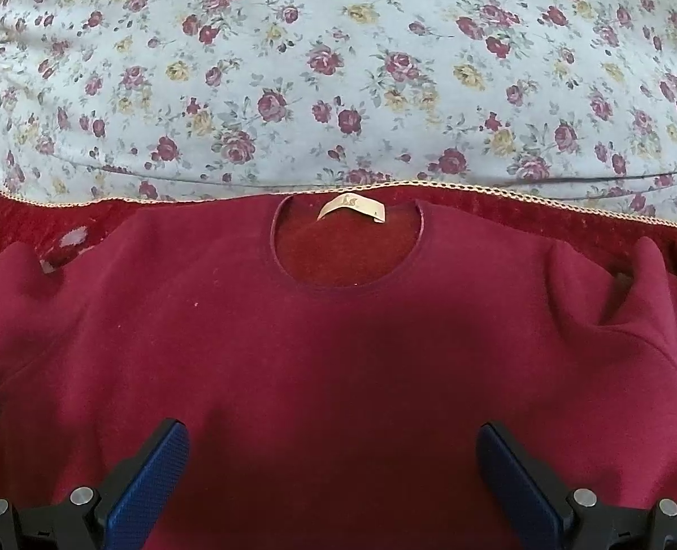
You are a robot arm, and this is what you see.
Calculate the distance from the dark red fleece sweatshirt at x=339, y=373 to the rose-printed white quilt at x=339, y=62.
248 mm
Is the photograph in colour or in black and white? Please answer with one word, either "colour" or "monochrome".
Colour
Can you tell how far the point at x=219, y=356 is from the camera?
152 mm
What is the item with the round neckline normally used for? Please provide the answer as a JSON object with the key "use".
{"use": "being worn on the upper body"}
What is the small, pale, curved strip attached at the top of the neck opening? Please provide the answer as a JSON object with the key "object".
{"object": "clothing label"}
I want to know how far the point at x=192, y=156 is from the point at x=265, y=321.
212 mm
I'd like the distance from the camera to the rose-printed white quilt at x=339, y=62.
254 mm
